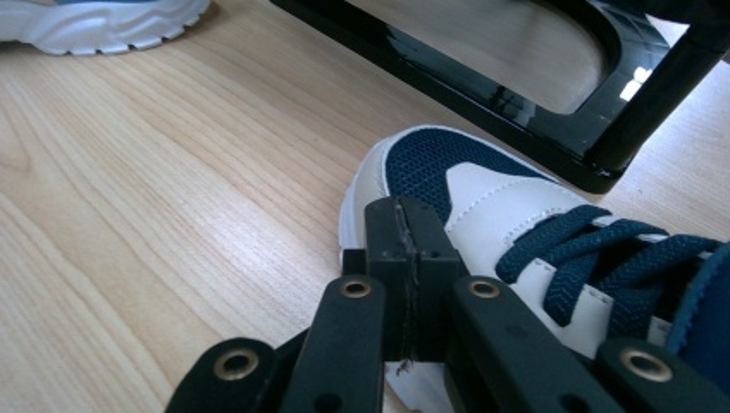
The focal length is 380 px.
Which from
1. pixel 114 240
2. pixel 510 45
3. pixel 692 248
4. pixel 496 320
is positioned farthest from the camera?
pixel 510 45

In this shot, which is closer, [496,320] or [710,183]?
[496,320]

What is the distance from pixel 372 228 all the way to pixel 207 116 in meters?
0.149

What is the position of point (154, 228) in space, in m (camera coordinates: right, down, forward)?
(-0.088, 0.009, 0.157)

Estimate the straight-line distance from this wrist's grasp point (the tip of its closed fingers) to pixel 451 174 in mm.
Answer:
42

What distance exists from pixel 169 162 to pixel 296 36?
130mm

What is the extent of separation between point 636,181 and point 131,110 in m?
0.273

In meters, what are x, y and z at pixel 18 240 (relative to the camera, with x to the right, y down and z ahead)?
(-0.138, 0.014, 0.148)

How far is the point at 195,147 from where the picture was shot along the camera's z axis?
0.186 meters

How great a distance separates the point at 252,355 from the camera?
0.058 metres

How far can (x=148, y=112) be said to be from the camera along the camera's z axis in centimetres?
19.8

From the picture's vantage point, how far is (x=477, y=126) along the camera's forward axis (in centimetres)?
21.5

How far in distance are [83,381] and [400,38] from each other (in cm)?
23.6

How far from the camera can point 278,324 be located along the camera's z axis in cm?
13.8

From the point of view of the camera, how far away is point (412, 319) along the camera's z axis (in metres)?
0.080

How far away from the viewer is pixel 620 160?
0.592ft

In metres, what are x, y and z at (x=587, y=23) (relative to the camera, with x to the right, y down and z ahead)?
(0.183, -0.149, 0.303)

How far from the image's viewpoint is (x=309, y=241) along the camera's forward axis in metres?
0.160

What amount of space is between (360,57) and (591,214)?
7.25 inches

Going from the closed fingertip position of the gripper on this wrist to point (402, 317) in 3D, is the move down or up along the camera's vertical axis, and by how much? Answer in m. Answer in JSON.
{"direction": "down", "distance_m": 0.017}

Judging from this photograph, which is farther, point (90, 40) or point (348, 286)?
point (90, 40)

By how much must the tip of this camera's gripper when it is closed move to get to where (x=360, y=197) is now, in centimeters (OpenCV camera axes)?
(-1.0, -1.0, 2.2)

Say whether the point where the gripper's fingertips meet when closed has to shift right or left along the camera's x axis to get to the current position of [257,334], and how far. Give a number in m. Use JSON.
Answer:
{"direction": "left", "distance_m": 0.047}

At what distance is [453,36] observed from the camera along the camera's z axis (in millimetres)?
274

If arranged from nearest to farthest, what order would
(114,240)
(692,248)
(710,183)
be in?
(692,248) < (114,240) < (710,183)

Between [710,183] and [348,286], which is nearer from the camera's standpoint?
[348,286]

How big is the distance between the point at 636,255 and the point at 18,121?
0.865 feet
